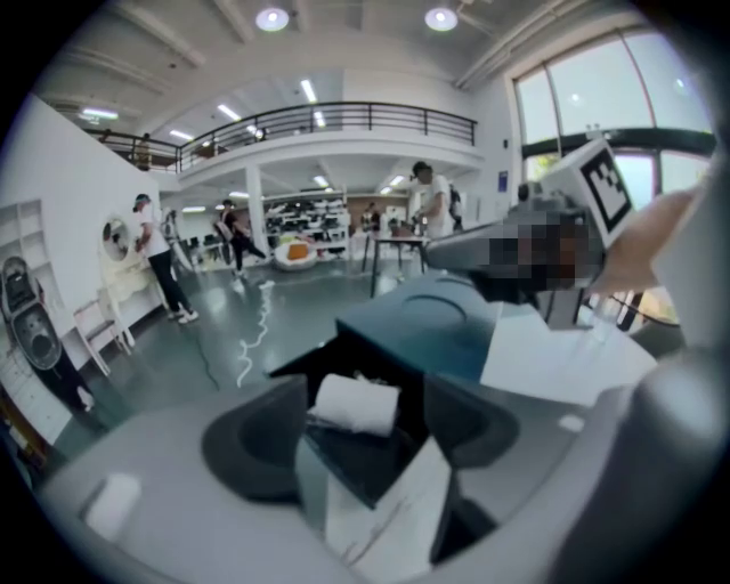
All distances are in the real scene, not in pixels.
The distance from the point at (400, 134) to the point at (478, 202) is 2.3 m.
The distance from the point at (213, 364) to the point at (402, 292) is 1.6 m.
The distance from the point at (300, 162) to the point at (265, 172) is 1.2 m.
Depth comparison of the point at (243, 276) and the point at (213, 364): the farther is the point at (243, 276).
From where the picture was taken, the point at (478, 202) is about 3.4 m away.
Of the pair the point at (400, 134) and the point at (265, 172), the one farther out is the point at (265, 172).
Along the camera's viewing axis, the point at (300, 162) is 3.5 m out.
